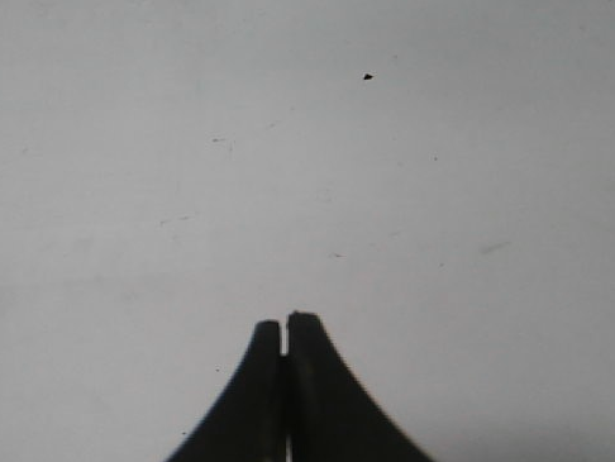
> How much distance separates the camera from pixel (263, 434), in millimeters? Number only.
78
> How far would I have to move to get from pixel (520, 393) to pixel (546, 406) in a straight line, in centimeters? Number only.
1.3
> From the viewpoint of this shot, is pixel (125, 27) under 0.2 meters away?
no
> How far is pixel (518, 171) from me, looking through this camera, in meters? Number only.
0.352
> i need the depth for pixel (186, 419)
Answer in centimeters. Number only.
30.8
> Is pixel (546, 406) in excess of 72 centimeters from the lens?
no
